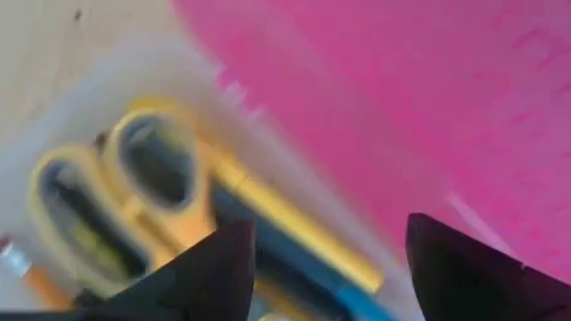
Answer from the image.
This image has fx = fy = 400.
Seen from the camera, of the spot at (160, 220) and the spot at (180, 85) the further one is the spot at (180, 85).
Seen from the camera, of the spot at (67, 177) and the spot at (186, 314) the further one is the spot at (67, 177).
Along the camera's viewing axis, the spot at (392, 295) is 16.2cm out.
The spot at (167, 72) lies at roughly 17.5cm from the camera.
